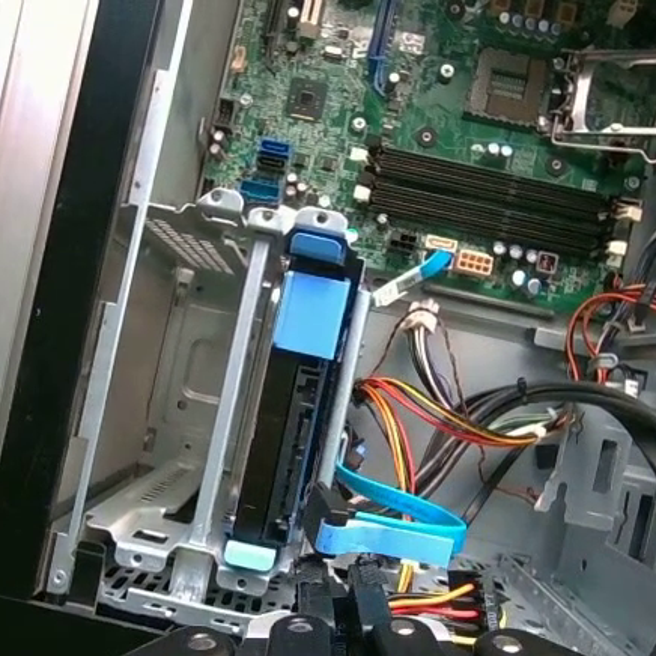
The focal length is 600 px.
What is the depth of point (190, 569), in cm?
20.4
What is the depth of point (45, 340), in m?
0.184
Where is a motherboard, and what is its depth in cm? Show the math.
Pixel: (396, 113)
Endpoints: (225, 80), (646, 164)
Span in pixels = sqrt((646 - 225)^2 + (164 - 80)^2) = 429 px
True span ≈ 24.3 cm
Distance = focal length * true span / span in pixels = 600 * 24.3 / 429 = 34.0 cm
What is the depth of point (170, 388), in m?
0.355
